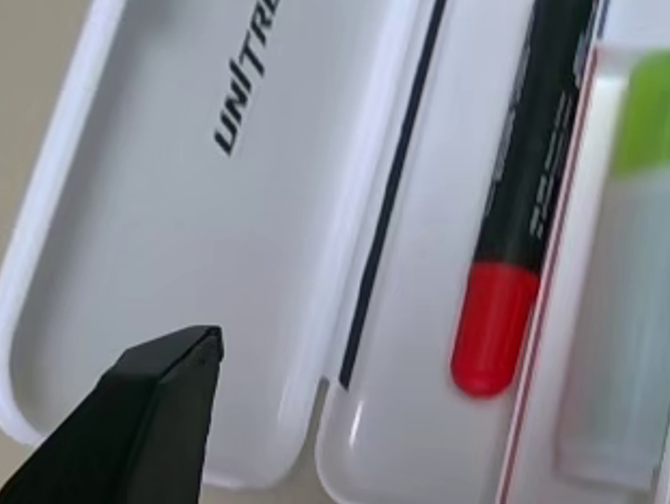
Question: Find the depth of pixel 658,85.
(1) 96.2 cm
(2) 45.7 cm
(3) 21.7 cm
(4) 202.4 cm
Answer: 3

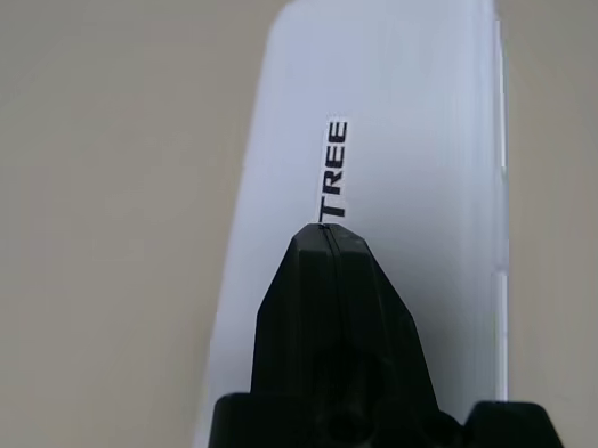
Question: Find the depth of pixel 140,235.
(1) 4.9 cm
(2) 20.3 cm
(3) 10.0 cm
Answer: 2

